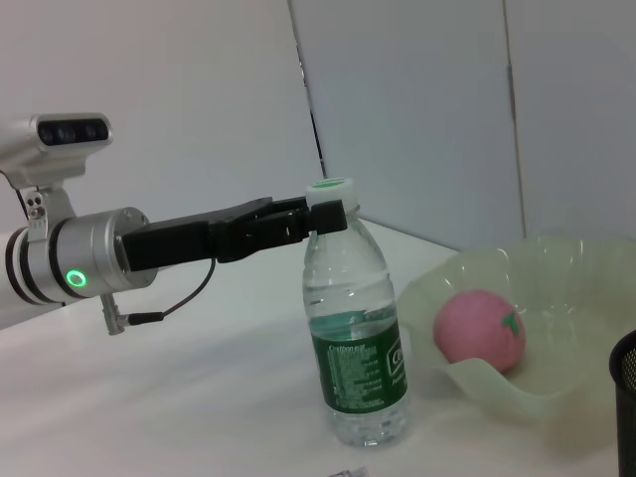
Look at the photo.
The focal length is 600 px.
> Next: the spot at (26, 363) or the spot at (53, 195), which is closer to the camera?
The spot at (53, 195).
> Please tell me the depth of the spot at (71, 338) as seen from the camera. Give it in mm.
676 mm.
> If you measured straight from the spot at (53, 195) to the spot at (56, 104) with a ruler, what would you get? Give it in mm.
366 mm.
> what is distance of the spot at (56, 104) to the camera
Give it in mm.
719 mm.
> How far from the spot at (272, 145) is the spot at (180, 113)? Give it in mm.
141 mm.
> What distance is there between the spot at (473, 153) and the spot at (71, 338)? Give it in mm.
481 mm.
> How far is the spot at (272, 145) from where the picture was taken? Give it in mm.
871 mm.
